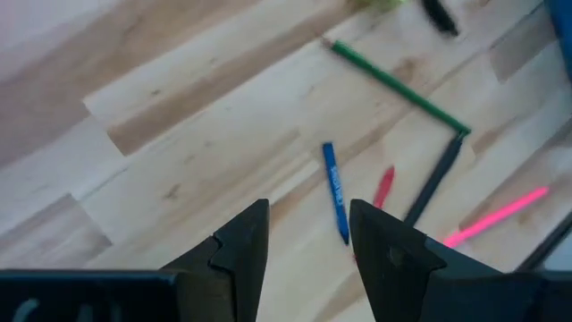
Q: How far is the blue crayon at x=335, y=190 in front of your fingers, counting only the direction they point?
Options: 8.4 centimetres | 12.4 centimetres
A: 12.4 centimetres
Q: if the hand moves 9.4 centimetres straight ahead, does it still fall short of the red crayon at x=384, y=186
Options: Yes | No
A: Yes
Q: The blue crayon at x=335, y=190, relative to the gripper: left side or right side?
Options: right | left
A: right
Q: Operator question: is the red crayon at x=384, y=186 on the right of the gripper?
Options: No | Yes
A: Yes
